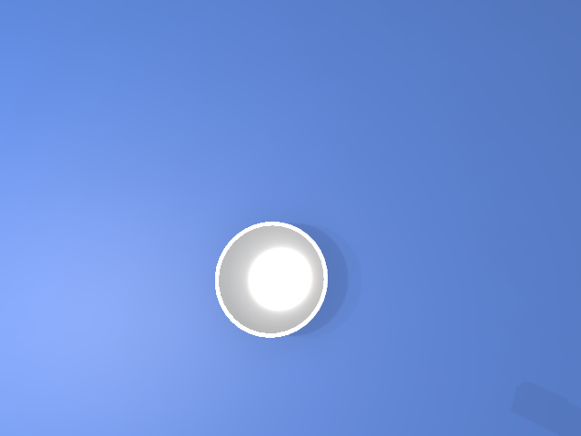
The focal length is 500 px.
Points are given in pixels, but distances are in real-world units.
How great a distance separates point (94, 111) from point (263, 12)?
0.185 metres

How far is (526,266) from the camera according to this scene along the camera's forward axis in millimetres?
389

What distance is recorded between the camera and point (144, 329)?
0.432 m

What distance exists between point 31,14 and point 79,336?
330 mm

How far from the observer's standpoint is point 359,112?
1.431 feet

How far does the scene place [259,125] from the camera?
450 mm

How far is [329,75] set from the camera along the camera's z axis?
44.7 cm

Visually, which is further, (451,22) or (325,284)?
(451,22)

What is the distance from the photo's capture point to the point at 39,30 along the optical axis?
51.0 centimetres

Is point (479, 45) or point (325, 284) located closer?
point (325, 284)

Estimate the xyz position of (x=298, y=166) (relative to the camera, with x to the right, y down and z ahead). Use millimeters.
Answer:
(7, -44, 436)

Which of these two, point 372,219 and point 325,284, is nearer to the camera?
point 325,284

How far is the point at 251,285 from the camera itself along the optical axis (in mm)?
419

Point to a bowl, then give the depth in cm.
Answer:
[270,279], 41.7 cm

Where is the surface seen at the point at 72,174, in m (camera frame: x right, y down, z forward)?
(-0.205, -0.040, 0.472)

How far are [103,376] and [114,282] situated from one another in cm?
7.9

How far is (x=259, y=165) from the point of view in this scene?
0.442 metres

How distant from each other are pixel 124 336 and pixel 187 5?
314 mm
